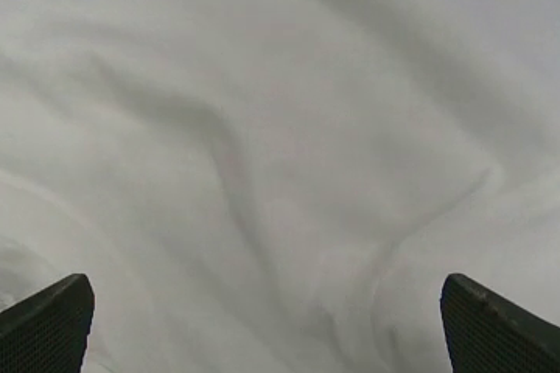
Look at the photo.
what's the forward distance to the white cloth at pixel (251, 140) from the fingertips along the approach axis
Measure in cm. 8.3
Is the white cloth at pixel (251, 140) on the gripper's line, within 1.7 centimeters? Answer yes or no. no
